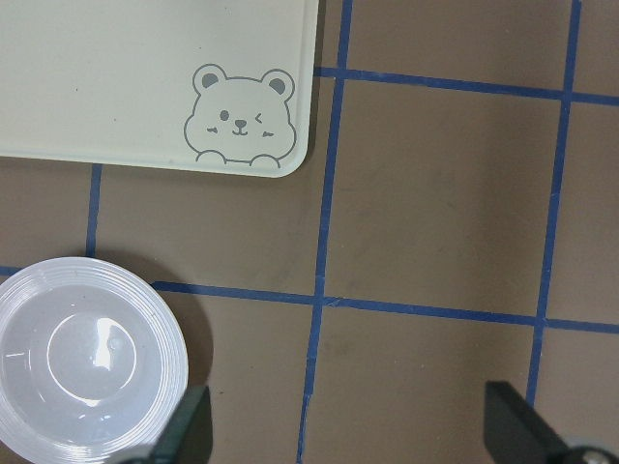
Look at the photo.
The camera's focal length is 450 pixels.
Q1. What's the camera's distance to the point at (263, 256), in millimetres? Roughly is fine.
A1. 474

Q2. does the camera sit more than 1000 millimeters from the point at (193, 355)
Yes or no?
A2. No

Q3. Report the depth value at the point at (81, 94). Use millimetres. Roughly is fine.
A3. 462

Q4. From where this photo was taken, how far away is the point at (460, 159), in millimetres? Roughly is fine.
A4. 468

